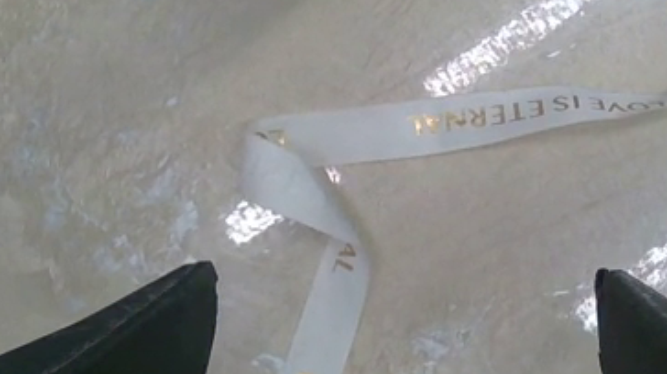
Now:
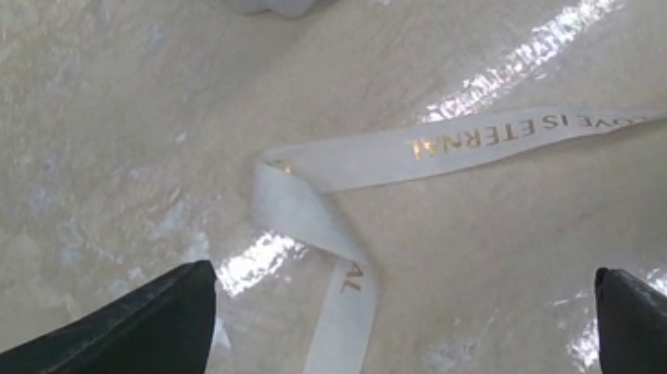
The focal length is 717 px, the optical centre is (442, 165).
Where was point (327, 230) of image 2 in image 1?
[319, 207]
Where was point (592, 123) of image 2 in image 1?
[606, 107]
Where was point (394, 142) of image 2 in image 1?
[395, 116]
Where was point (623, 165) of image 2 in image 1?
[636, 153]
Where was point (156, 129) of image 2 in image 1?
[146, 91]
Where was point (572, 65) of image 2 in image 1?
[588, 43]
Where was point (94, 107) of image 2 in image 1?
[81, 65]
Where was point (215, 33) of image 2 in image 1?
out of view
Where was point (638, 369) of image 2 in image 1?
on the gripper
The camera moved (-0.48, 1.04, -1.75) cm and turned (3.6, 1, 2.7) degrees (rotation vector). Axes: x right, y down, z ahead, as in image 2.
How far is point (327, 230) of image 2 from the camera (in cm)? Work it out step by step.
Same point in image 1: (319, 207)
Lens distortion: small
Without the rotation = (319, 207) rotated by (-3.6, -1, -2.7) degrees = (309, 259)
Shift in y = 259 - 230 = 29 px
Pixels from centre = 259 - 165 = 94 px
Depth = (focal length * move down - pixels from centre * move ahead) / shift = (717 * 1.04 - 94 * (-1.75)) / 29 = (745.68 - (-164.5)) / 29 = 910.18 / 29 = 31.4 cm
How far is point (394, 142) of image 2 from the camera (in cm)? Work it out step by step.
Same point in image 1: (395, 116)
Lens distortion: small
Without the rotation = (395, 116) rotated by (-3.6, -1, -2.7) degrees = (381, 164)
Shift in y = 164 - 142 = 22 px
Pixels from centre = 164 - 165 = -1 px
Depth = (focal length * move down - pixels from centre * move ahead) / shift = (717 * 1.04 - (-1) * (-1.75)) / 22 = (745.68 - 1.75) / 22 = 743.93 / 22 = 33.8 cm
